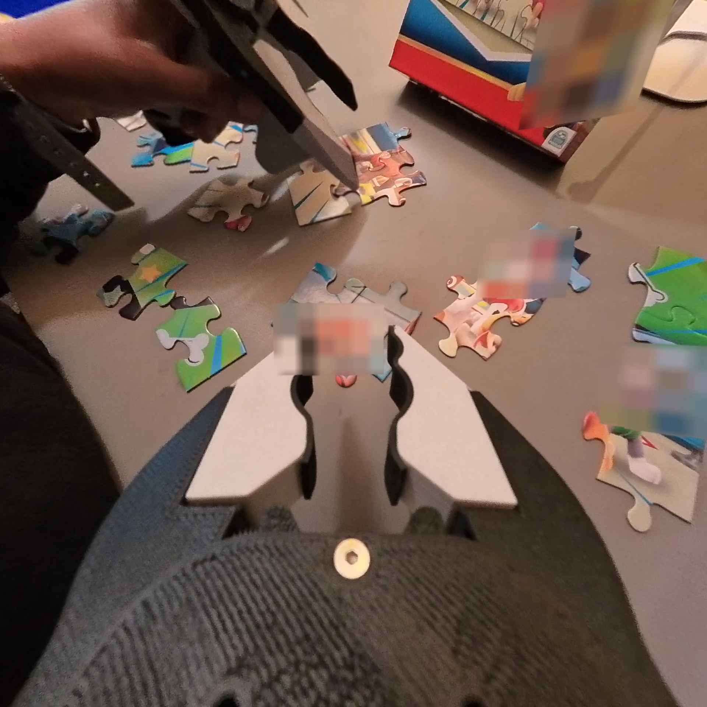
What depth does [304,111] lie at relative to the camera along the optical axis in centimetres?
18.6

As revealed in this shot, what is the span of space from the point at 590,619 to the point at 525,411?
14.5 cm

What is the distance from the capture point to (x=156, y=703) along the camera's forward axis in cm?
3.7

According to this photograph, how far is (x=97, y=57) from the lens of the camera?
0.552 ft

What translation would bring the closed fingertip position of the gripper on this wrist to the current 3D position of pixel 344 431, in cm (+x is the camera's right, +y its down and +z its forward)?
(-0.6, 6.2, 2.7)

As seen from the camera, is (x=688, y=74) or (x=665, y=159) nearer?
(x=665, y=159)

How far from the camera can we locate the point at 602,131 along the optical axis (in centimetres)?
25.6

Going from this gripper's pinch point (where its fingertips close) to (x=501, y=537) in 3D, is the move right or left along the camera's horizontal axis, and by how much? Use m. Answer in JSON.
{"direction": "right", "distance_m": 0.028}

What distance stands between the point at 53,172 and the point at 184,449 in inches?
10.61

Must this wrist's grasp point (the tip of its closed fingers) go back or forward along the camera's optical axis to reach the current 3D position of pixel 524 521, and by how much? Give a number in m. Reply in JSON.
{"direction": "back", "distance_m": 0.094}

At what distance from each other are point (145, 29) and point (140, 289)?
155 mm

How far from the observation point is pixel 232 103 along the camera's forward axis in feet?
0.634

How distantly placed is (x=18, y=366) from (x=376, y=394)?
212 millimetres

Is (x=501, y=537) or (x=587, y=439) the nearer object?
(x=501, y=537)

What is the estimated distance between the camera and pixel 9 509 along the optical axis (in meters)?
0.130

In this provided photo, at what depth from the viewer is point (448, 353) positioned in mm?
193

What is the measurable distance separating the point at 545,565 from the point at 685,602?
0.168 meters

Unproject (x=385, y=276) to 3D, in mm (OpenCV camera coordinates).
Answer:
(23, -56, 218)

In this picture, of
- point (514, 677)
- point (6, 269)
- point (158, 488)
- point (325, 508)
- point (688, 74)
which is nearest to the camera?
point (514, 677)

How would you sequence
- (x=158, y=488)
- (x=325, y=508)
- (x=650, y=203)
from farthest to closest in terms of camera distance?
(x=650, y=203) → (x=325, y=508) → (x=158, y=488)

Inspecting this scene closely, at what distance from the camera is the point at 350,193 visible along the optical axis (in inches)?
9.86

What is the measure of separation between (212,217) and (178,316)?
0.094m

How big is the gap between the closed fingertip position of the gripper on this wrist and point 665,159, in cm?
30.2

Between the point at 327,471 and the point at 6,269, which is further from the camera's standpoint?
the point at 6,269

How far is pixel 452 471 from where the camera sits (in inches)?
2.69

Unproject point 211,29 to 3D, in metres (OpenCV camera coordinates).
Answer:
(-0.072, -0.164, 0.150)

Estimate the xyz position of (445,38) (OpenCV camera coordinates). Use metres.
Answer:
(0.074, -0.255, 0.240)
